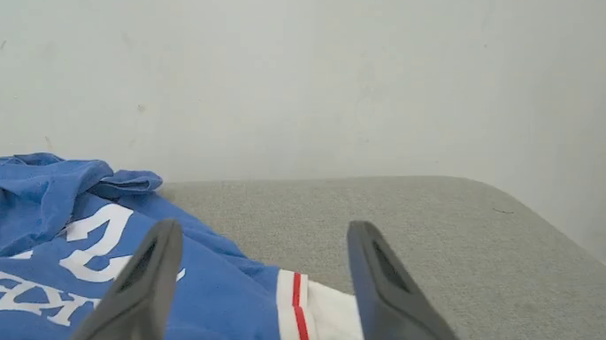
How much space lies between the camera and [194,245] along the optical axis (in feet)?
1.018

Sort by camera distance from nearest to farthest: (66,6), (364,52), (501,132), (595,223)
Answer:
(66,6)
(364,52)
(501,132)
(595,223)

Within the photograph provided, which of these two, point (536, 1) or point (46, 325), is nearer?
point (46, 325)

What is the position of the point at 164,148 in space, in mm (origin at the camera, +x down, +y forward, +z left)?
(-29, 584, 191)

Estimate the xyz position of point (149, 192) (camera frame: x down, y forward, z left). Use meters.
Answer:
(0.020, 0.395, 0.143)

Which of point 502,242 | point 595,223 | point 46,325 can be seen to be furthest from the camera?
point 595,223

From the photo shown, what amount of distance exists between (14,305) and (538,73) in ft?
2.216

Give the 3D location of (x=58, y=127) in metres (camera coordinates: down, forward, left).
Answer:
(-0.056, 0.542, 0.319)

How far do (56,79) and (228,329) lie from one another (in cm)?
44.0

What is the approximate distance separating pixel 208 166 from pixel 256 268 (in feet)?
1.082

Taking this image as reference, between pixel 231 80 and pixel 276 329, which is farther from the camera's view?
pixel 231 80

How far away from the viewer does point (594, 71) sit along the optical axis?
65.7 cm

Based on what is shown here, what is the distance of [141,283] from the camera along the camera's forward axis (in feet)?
0.275

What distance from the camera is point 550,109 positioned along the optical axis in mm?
674

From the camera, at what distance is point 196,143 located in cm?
59.0

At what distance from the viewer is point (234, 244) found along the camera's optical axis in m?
0.336

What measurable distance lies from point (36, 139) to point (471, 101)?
59.7 centimetres

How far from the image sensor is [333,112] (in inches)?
23.98

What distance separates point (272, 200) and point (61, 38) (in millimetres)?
323

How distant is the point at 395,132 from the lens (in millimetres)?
641

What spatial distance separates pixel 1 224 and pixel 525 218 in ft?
1.581

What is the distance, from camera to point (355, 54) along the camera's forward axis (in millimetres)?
579

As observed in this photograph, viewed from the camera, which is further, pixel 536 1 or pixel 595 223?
pixel 595 223
